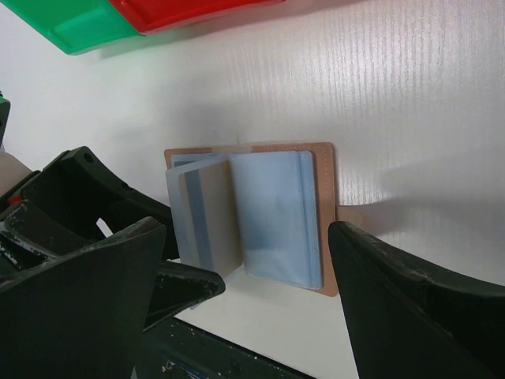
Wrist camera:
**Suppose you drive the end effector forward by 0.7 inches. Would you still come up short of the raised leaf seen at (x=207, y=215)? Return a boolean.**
true

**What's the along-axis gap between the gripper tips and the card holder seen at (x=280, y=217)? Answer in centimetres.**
4.0

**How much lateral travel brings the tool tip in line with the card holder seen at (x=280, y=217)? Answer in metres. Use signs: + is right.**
+0.023

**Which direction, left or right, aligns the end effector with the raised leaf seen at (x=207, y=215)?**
left

